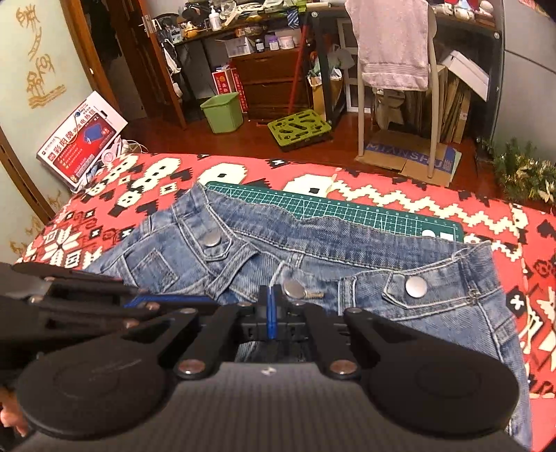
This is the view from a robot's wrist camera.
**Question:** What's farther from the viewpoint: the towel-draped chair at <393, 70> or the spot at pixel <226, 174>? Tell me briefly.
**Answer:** Farther: the towel-draped chair at <393, 70>

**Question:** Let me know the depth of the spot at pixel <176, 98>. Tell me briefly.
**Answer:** Close to 173.8 cm.

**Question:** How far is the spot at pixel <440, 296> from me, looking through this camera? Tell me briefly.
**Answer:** 15.1 cm.

